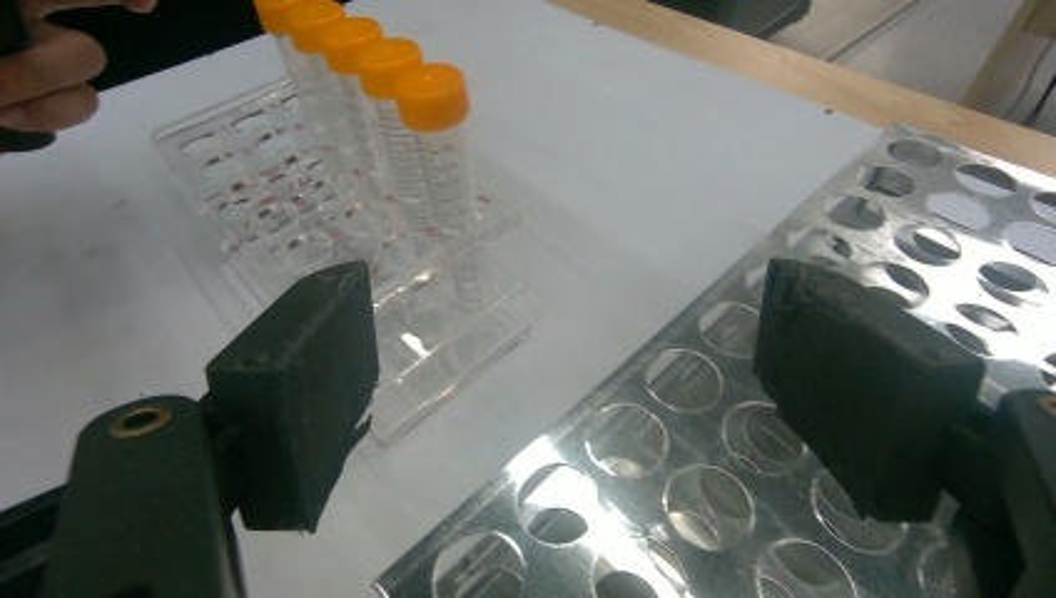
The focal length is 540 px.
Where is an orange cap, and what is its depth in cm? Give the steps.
Pixel: (389, 56)
Edges: (364, 90), (404, 40)
Apparent size = √((404 - 364)² + (90 - 40)²) = 64 px
Real size ≈ 2.0 cm
Distance from the camera = focal length · real size / apparent size = 540 · 2.0 / 64 = 16.9 cm
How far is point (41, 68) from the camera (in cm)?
19.9
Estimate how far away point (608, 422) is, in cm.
13.4
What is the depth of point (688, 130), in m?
0.342
